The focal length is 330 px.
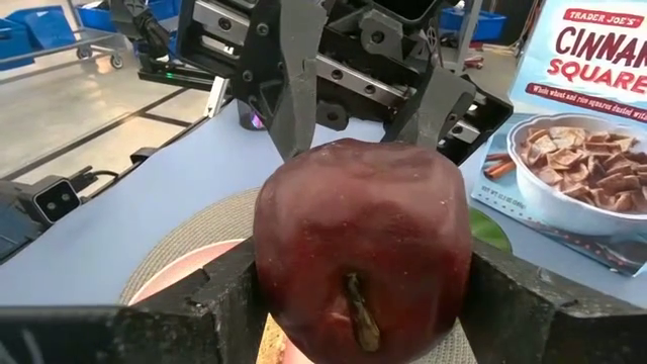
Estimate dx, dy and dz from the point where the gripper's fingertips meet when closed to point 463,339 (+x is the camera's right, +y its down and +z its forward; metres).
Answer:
(0.120, 0.126, 0.194)

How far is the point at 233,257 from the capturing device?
0.264 feet

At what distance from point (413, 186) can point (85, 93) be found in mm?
3625

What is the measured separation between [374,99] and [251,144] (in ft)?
1.36

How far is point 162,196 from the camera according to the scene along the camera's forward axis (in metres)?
0.45

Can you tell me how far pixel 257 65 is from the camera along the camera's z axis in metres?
0.16

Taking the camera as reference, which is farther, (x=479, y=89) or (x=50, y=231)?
(x=50, y=231)

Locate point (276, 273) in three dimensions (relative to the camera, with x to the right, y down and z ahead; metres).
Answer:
(-0.011, 0.020, 0.074)

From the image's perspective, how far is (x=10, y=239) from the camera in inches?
14.92

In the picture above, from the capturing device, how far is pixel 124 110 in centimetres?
262.9

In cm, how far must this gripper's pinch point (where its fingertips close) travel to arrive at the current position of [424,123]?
7.5

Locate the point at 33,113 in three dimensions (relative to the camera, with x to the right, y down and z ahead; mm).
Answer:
(-2263, -552, 2516)

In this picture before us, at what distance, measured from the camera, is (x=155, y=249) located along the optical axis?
0.37 meters

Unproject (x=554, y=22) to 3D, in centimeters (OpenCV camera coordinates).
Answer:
(22.2, -15.6, 31.1)

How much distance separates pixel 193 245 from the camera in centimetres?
38.0

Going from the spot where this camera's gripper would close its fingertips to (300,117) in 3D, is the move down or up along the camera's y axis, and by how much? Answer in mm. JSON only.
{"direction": "up", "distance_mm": 44}

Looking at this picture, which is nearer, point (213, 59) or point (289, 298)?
point (289, 298)

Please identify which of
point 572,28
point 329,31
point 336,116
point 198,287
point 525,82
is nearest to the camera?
point 198,287

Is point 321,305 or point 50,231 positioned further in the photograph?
point 50,231

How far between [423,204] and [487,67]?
4.08 meters

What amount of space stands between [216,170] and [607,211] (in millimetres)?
507

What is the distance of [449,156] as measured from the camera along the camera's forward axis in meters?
0.22

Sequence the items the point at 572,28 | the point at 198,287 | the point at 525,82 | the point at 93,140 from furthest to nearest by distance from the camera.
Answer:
1. the point at 93,140
2. the point at 525,82
3. the point at 572,28
4. the point at 198,287

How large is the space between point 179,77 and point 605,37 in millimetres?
780

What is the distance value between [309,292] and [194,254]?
0.961 feet

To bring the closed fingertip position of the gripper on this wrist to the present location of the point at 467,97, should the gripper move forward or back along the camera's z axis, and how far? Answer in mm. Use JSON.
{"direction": "forward", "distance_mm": 62}

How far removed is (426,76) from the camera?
0.17 m
